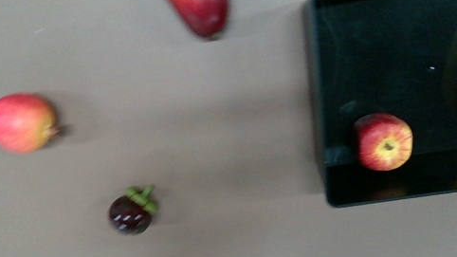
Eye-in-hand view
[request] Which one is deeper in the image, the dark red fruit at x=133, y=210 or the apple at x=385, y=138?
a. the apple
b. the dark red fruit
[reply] b.
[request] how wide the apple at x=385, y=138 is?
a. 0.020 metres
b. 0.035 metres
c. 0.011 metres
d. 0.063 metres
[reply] d.
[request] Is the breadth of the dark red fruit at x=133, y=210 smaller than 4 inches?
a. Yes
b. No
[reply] a.
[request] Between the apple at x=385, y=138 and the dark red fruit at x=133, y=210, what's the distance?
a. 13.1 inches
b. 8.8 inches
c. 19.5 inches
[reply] a.
